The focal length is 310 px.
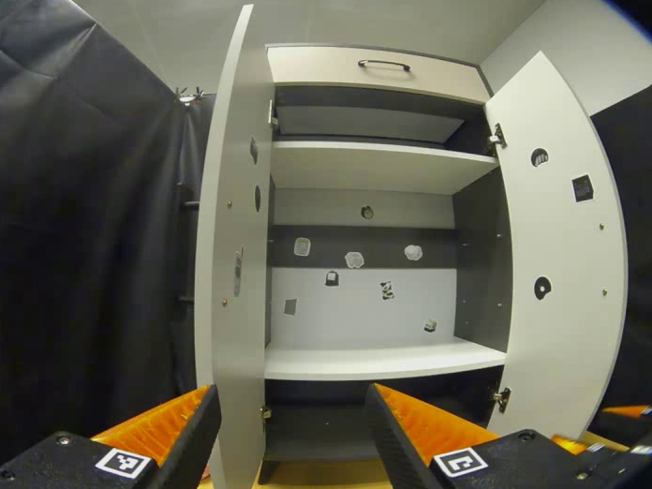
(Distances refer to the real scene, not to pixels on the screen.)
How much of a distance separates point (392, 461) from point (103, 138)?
2.998 ft

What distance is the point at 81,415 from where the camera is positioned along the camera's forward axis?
440mm

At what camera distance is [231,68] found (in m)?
0.249

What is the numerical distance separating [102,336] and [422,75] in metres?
1.097

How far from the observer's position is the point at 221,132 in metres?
0.236

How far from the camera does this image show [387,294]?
0.771m

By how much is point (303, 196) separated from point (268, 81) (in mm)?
384

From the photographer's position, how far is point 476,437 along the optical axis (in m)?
0.081

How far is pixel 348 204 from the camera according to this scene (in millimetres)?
794

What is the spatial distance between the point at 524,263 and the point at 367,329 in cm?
44.2

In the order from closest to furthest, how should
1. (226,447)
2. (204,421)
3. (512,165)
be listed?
(204,421) < (226,447) < (512,165)

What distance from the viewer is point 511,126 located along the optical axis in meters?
0.473

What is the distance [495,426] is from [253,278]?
593mm

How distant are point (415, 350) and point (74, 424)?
884 mm

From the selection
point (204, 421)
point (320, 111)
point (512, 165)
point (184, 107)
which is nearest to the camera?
point (204, 421)

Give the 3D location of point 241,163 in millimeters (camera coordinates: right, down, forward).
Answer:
(-89, -100, 302)

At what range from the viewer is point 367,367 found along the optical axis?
1.620 ft

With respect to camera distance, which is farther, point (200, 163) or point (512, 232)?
point (200, 163)

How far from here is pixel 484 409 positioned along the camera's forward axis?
0.497 meters

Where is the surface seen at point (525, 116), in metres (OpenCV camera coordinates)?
(0.384, -0.276, 0.423)

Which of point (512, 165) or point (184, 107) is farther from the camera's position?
point (184, 107)

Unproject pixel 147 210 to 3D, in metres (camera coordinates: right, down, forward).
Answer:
(-0.583, -0.136, 0.855)

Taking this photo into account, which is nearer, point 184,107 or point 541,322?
point 541,322
